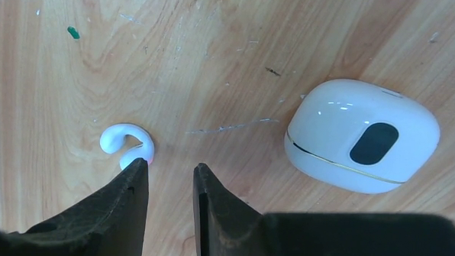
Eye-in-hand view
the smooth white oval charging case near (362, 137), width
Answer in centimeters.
~5.2 cm
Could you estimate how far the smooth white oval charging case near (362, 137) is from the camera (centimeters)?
~12.2 cm
